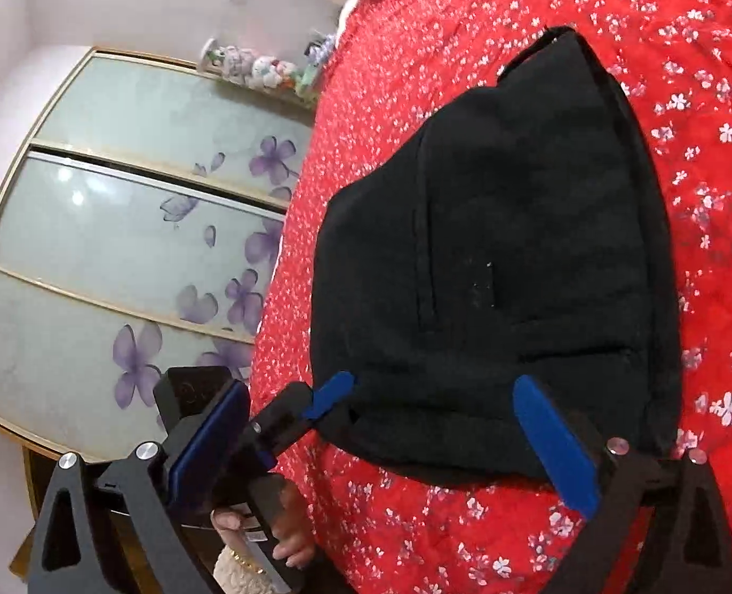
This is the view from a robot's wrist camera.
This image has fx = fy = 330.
In this photo, of the surface at 342,490 and the surface at 232,337, the one closer to the camera is the surface at 342,490.
The estimated depth of the surface at 270,310 from the camera is 0.73 meters.
Measured from the camera, the surface at 246,188 sits behind the surface at 180,361 by 0.37 meters.
The straight-line distance between the surface at 246,188 and the surface at 180,361 is 1.06 meters.
From where the picture was taken, the surface at 165,514 is about 0.05 meters away.
The real-world distance between the surface at 162,76 and the surface at 270,310 is approximately 2.15 meters.
Going straight from the surface at 232,337 to the surface at 165,514 covers 1.69 meters.
